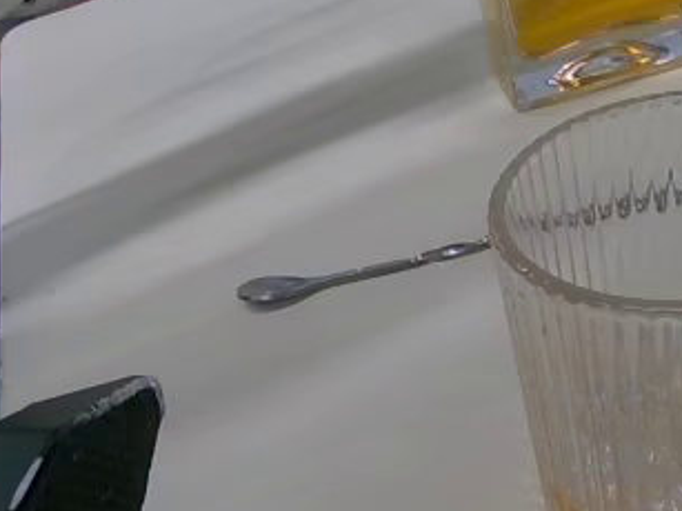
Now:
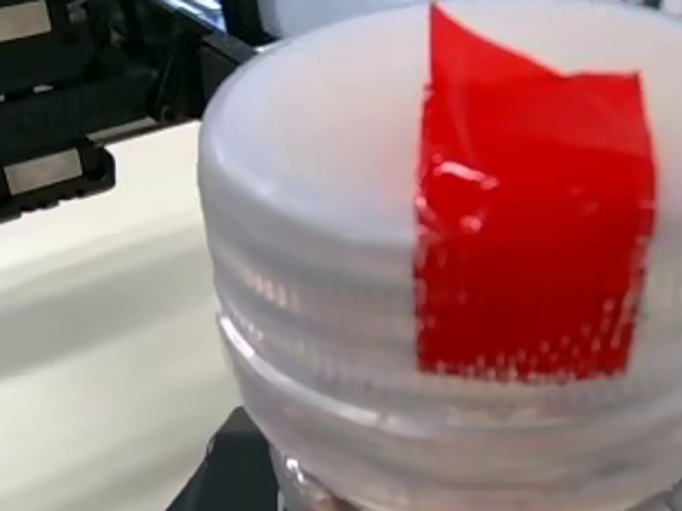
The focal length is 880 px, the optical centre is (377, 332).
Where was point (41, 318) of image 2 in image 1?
[114, 156]
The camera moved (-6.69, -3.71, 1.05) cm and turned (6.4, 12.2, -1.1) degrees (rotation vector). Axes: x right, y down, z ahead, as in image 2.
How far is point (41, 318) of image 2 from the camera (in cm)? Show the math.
Same point in image 1: (114, 156)
Lens distortion: small
With the camera's turn undone = (114, 156) rotated by (-6.4, -12.2, 1.1) degrees = (-98, 238)
Disparity in x = -98 − 41 = -139 px
Pixels from centre = -98 − 377 = -475 px
Depth = (focal length × move right − pixels from centre × move ahead) / disparity = (880 × (-6.69) − (-475) × 1.05) / (-139) = (-5887.2 − (-498.75)) / (-139) = -5388.45 / (-139) = 38.8 cm
